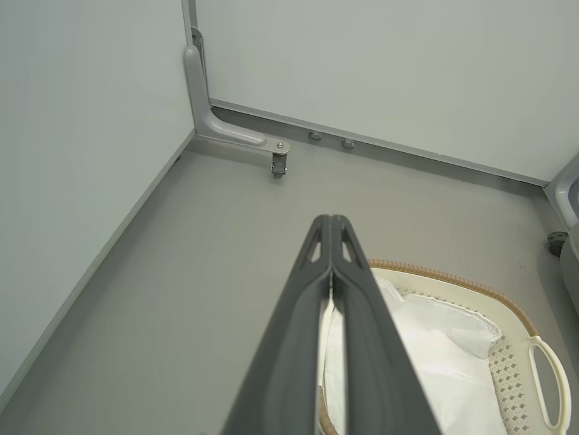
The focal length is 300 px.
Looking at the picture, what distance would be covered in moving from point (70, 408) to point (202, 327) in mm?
187

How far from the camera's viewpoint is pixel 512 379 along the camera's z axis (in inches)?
14.90

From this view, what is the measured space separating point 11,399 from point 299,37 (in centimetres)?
73.9

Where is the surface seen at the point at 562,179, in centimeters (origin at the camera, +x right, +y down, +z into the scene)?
(71.1, -9.9, 67.8)

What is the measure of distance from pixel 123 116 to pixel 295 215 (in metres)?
0.355

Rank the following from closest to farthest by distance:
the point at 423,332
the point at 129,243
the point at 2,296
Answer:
the point at 2,296
the point at 423,332
the point at 129,243

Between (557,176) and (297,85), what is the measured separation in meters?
0.717

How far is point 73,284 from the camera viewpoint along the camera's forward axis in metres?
0.414

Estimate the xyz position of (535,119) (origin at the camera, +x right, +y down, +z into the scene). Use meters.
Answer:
(0.564, -0.224, 0.599)

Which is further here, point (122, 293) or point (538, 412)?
point (122, 293)

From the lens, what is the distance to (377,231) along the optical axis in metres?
0.640

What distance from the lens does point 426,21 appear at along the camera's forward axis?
1.684 feet

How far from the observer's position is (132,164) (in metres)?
0.478

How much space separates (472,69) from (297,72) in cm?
37.1

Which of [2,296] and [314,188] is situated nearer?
[2,296]

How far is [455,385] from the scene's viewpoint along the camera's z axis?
40.6 cm

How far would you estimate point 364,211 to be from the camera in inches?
26.52

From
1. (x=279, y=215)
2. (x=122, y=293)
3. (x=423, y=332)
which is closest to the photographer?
(x=423, y=332)

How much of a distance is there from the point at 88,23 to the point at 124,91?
9.6 centimetres

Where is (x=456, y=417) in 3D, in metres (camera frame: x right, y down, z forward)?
(0.224, 0.270, 0.373)

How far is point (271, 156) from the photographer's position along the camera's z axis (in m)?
0.753

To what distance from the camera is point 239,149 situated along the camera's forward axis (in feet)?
2.475

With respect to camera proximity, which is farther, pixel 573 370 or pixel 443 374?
pixel 573 370
